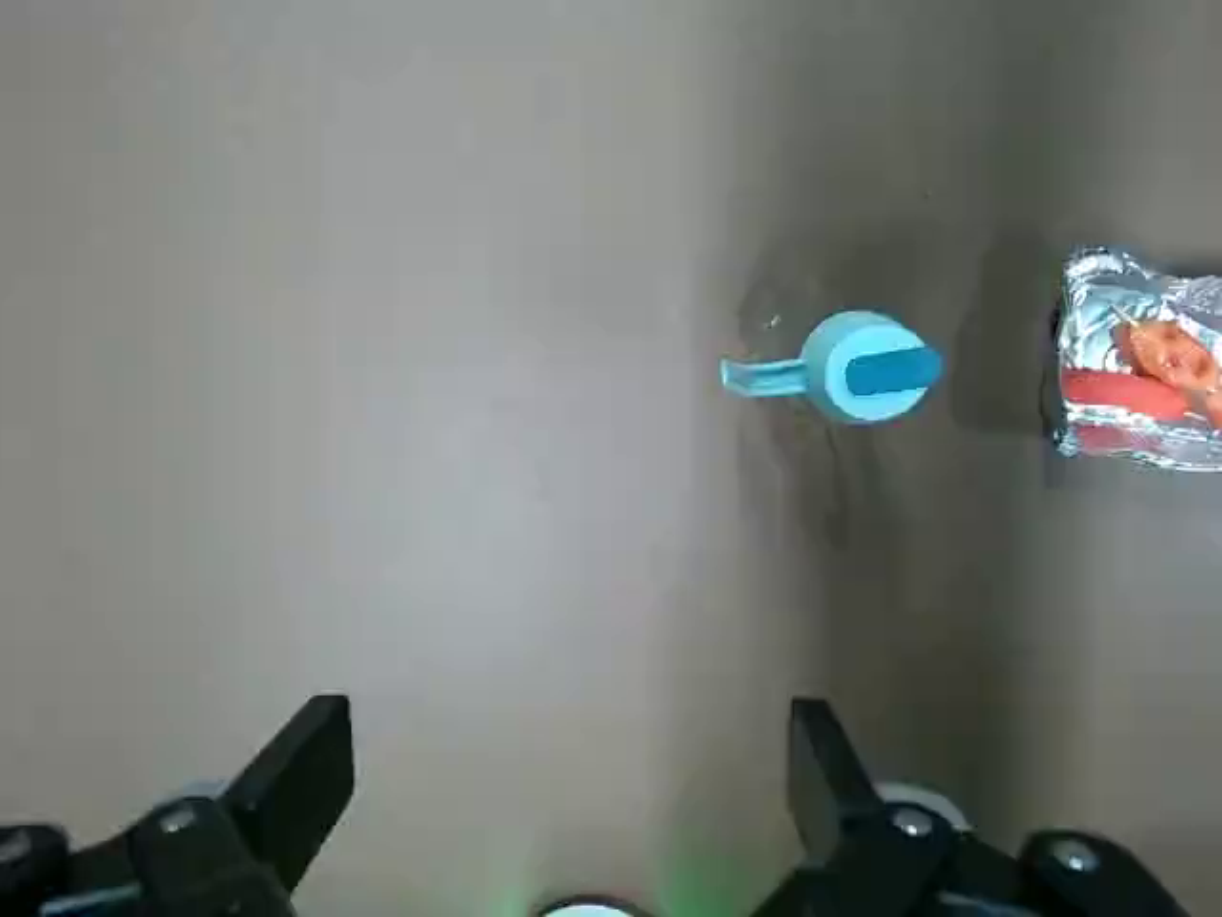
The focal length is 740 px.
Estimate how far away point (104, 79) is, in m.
0.569
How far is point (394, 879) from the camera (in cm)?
71.0
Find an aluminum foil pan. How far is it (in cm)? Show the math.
Location: (1138, 333)
Edge pixels: (1137, 460), (1141, 265)
Apparent span = sqrt((1141 - 1137)^2 + (460 - 265)^2) = 195 px
Actual span ≈ 15.5 cm
Depth = focal length * actual span / apparent span = 740 * 15.5 / 195 = 58.8 cm
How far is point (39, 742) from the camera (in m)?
0.689
